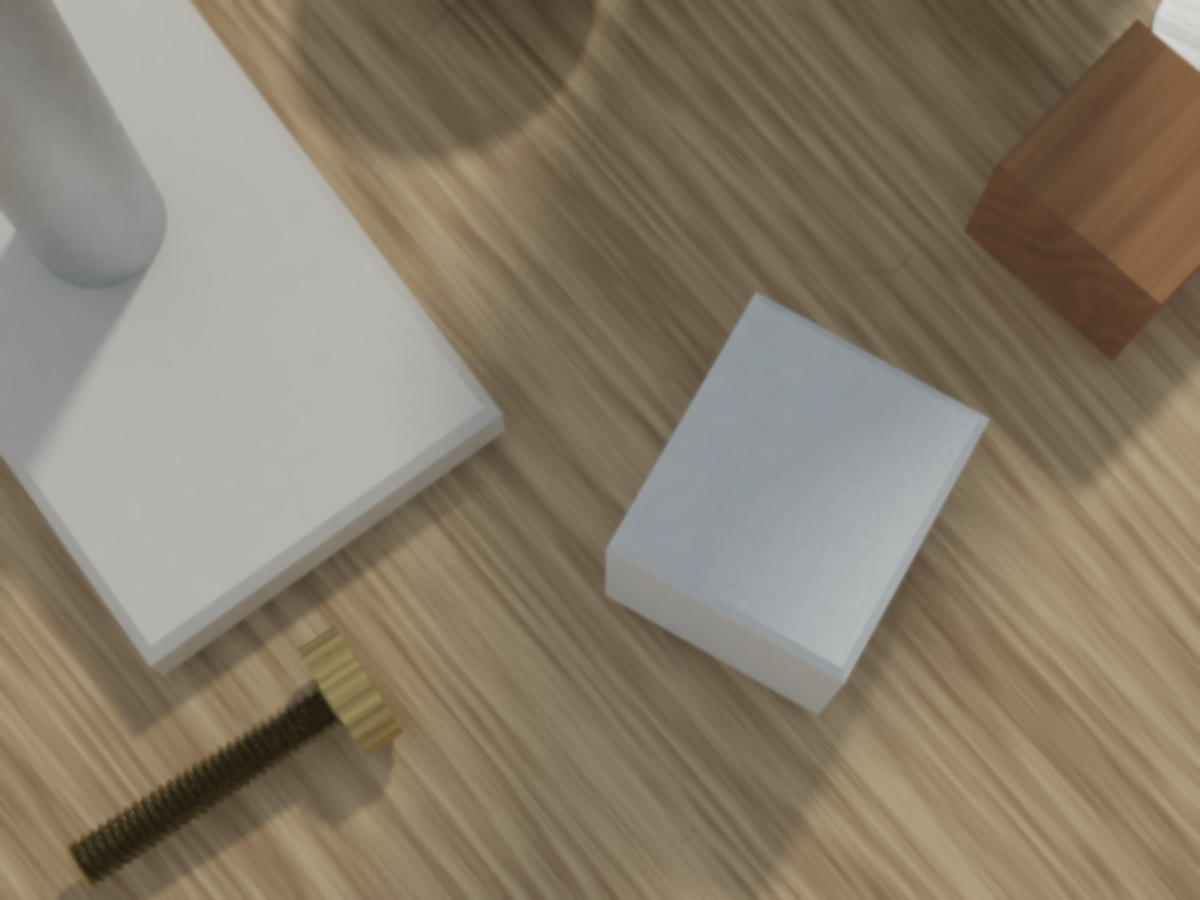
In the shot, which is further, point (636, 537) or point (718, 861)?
point (718, 861)

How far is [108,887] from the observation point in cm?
33.9

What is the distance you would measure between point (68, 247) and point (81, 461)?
0.034 meters

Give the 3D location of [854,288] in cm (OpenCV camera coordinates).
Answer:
(4.1, -2.6, 36.1)

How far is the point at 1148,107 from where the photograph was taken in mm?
334

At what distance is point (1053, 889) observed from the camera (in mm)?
339

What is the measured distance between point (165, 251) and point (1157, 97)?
15.3cm

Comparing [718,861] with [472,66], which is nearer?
[718,861]

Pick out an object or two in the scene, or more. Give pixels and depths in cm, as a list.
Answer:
- bolt [244,759]: 33.2 cm

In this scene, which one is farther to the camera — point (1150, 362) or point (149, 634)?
point (1150, 362)

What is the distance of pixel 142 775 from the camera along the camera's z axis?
343 mm

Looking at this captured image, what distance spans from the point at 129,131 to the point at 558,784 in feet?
0.401

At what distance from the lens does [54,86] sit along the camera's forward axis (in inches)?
11.05

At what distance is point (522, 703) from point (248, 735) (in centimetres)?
4.3

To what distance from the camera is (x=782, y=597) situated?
0.307 meters

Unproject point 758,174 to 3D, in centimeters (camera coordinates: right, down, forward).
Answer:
(2.6, -4.5, 36.5)

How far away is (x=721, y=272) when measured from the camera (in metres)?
0.362

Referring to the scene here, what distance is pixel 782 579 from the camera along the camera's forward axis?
0.308 m
